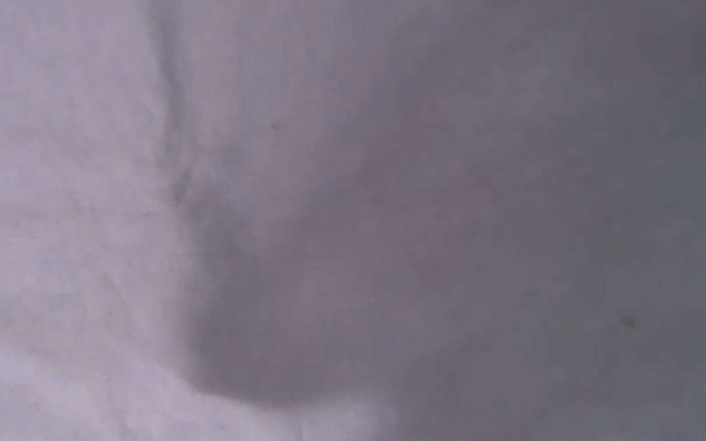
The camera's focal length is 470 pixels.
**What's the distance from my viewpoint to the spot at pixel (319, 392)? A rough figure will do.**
11 cm

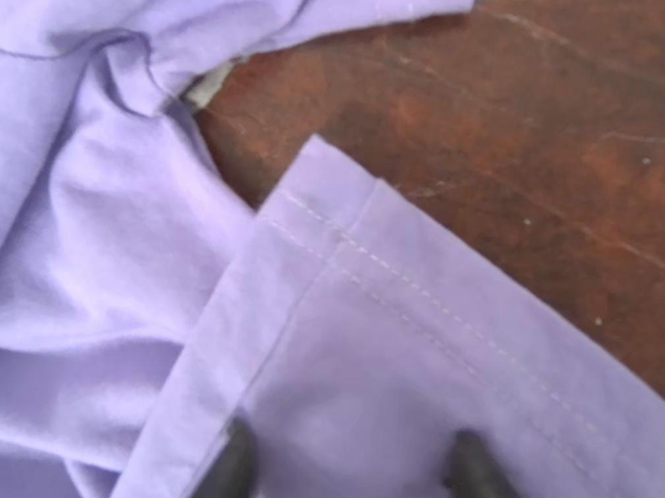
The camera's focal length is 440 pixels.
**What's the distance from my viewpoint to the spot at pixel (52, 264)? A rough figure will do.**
12 cm

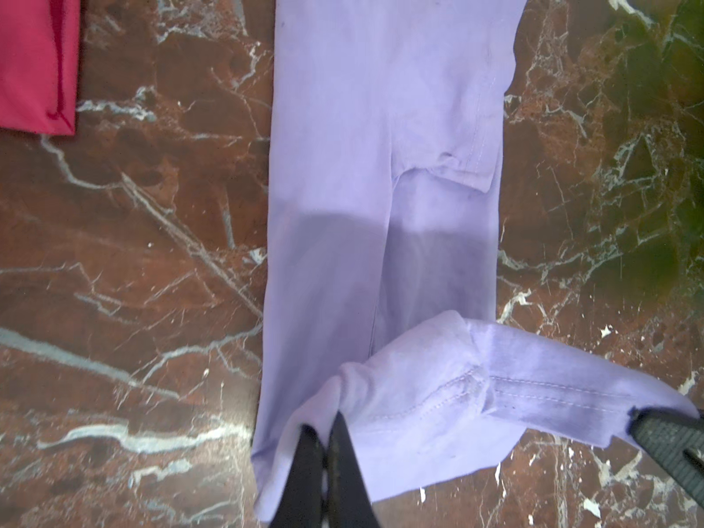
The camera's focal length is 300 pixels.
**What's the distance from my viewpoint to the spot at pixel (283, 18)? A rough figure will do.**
19 cm

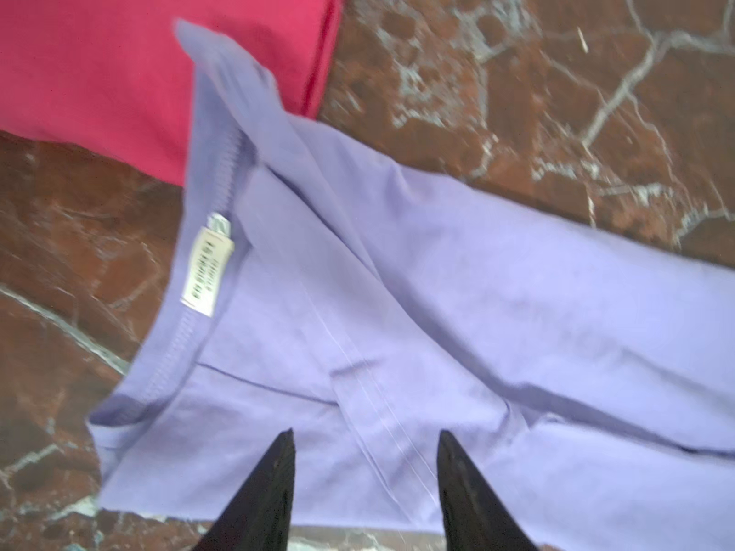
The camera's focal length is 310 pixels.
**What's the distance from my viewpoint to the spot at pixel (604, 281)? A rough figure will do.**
19 cm

